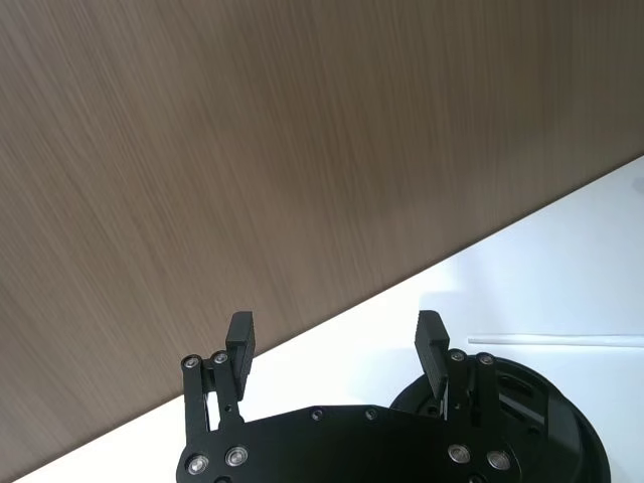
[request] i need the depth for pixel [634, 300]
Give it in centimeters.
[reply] I'd estimate 34.4 cm.
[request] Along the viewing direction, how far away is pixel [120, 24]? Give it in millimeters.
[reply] Estimated at 284 mm.
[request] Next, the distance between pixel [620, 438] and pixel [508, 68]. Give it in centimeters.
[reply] Looks like 37.7 cm.
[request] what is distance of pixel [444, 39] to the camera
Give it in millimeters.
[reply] Estimated at 399 mm.
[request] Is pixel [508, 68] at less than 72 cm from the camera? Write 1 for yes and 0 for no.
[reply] 1
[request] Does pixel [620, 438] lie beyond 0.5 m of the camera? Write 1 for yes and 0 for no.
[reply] 0
